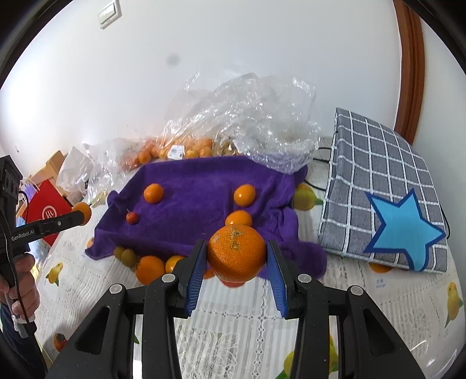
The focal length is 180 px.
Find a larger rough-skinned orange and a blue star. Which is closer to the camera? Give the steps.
Larger rough-skinned orange: pixel (236, 256), depth ~ 10.5 cm
Blue star: pixel (387, 204), depth ~ 20.9 cm
Depths: 10.5 < 20.9
Closer: larger rough-skinned orange
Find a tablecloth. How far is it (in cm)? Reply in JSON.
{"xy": [247, 315], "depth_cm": 16.8}
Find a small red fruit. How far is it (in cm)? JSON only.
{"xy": [132, 217], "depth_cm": 28.7}
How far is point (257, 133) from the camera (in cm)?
34.6
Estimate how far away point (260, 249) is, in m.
0.112
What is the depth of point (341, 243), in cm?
18.7
